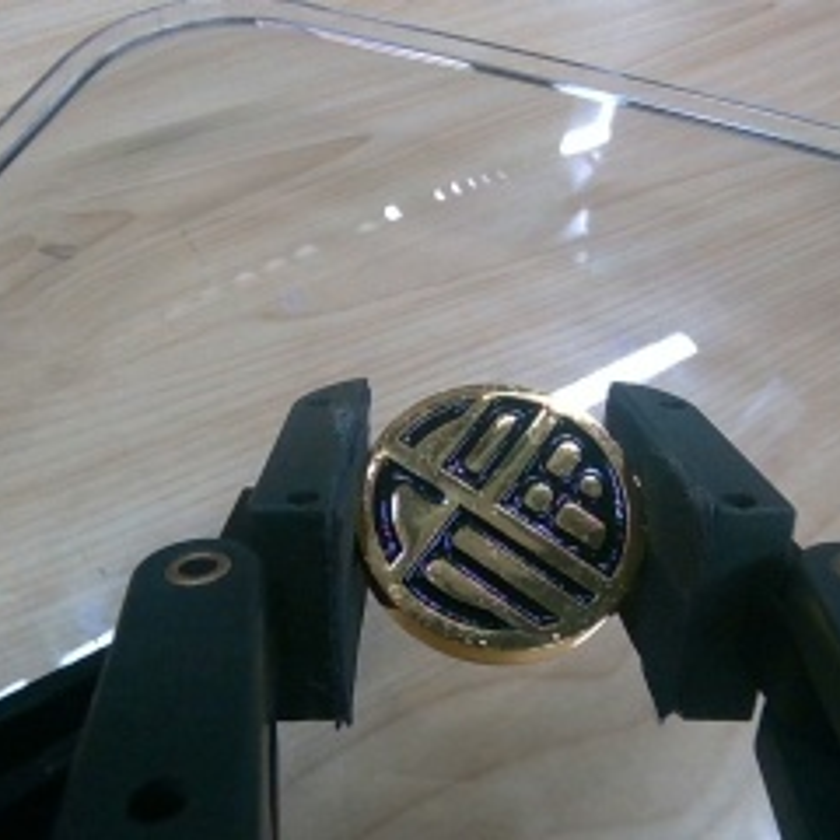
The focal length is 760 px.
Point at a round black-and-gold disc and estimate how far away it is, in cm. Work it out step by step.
Pixel: (502, 533)
Opposite edges: (500, 386), (500, 659)
Apparent size = 659 − 386 = 273 px
Real size ≈ 3.5 cm
Distance = focal length × real size ÷ apparent size = 760 × 3.5 ÷ 273 = 9.7 cm
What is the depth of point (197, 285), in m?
0.191
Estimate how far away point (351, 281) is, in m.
0.194
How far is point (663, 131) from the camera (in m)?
0.235
